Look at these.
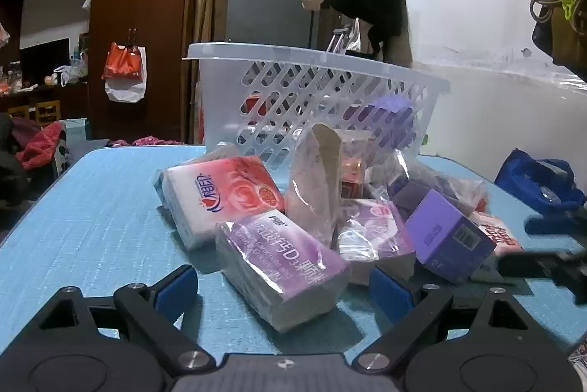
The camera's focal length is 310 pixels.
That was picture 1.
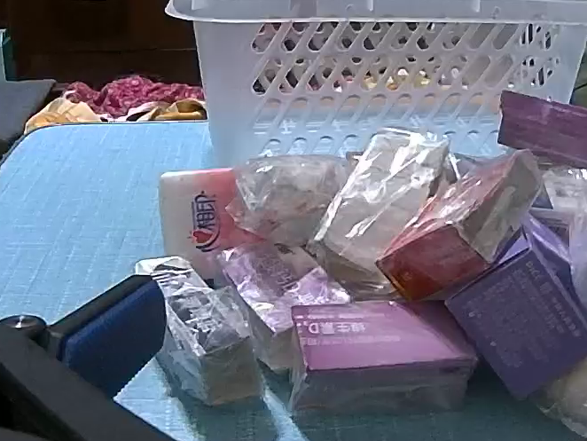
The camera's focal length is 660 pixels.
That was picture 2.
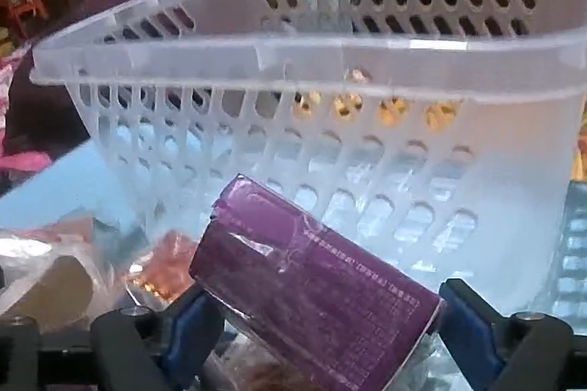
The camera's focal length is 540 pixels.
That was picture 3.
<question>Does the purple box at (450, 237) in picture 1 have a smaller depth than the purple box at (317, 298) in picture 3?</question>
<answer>no</answer>
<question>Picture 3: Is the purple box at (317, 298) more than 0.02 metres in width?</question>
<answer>yes</answer>
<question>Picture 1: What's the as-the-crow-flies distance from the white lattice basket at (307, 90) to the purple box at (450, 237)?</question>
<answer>around 0.173 metres</answer>
